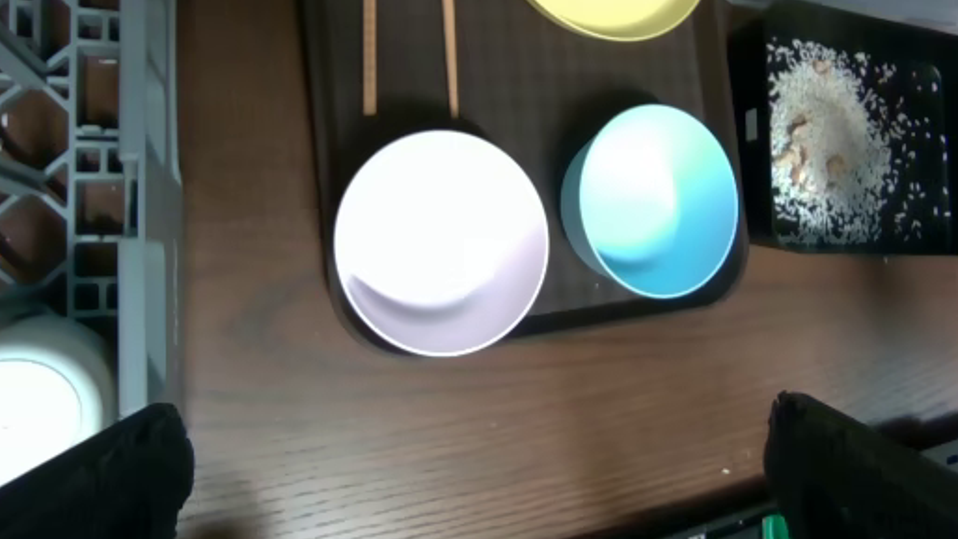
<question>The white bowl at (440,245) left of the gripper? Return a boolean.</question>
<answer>True</answer>
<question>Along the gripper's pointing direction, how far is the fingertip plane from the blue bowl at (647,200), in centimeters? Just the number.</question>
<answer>30.6</answer>
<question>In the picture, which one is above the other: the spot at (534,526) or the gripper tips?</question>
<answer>The gripper tips</answer>
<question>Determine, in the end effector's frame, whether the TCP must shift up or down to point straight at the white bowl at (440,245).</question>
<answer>down</answer>
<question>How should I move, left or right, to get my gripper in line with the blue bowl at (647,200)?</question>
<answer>right</answer>
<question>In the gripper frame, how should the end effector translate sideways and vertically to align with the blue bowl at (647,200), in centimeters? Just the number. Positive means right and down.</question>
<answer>[12.3, 10.0]</answer>
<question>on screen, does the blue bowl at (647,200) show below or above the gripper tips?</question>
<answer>Above</answer>
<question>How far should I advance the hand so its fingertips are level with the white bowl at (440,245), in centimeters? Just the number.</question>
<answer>24.8</answer>
